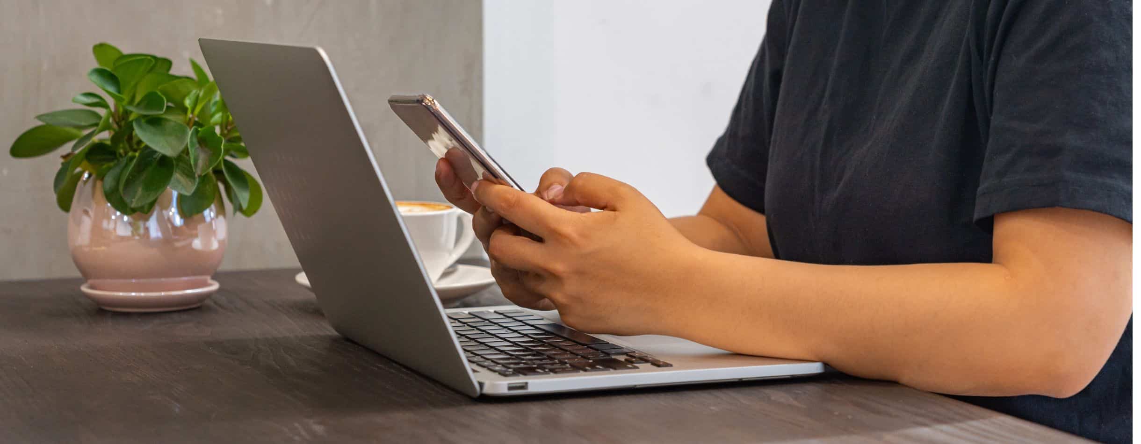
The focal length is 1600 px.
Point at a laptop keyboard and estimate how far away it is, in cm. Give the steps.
Pixel: (538, 346)
Edges: (452, 328), (671, 364)
Apparent size = sqrt((671 - 452)**2 + (364 - 328)**2) = 222 px
Physical size ~ 13.8 cm
Distance = focal length * physical size / apparent size = 1600 * 13.8 / 222 = 99.5 cm
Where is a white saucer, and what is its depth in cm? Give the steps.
Pixel: (449, 282)
Edges: (298, 282), (494, 282)
Apparent size = 494 - 298 = 196 px
Physical size ~ 16.4 cm
Distance = focal length * physical size / apparent size = 1600 * 16.4 / 196 = 133.9 cm
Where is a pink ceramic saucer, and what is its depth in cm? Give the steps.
Pixel: (149, 299)
Edges: (83, 293), (217, 290)
Apparent size = sqrt((217 - 83)**2 + (293 - 290)**2) = 134 px
Physical size ~ 10.3 cm
Distance = focal length * physical size / apparent size = 1600 * 10.3 / 134 = 123.0 cm
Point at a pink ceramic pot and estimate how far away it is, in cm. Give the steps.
Pixel: (144, 250)
Edges: (68, 234), (217, 266)
Apparent size = sqrt((217 - 68)**2 + (266 - 234)**2) = 152 px
Physical size ~ 12.0 cm
Distance = focal length * physical size / apparent size = 1600 * 12.0 / 152 = 126.3 cm
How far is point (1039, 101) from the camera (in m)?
0.956
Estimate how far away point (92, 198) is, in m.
1.258
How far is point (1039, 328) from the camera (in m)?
0.942
